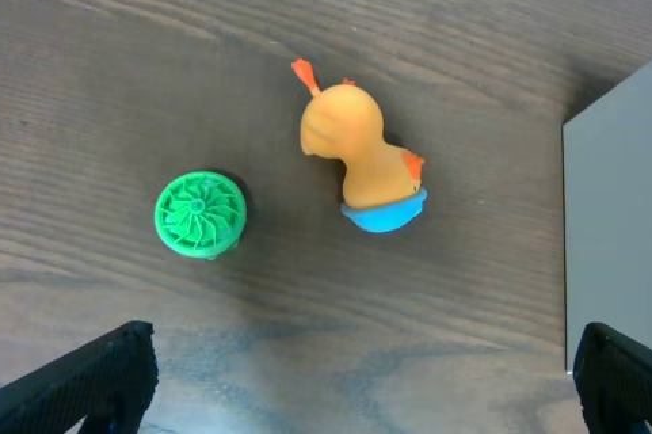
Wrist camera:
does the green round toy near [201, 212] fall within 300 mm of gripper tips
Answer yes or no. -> yes
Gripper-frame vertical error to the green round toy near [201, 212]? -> down by 51 mm
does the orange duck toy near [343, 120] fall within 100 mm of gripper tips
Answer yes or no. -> no
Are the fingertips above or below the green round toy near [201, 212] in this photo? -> below
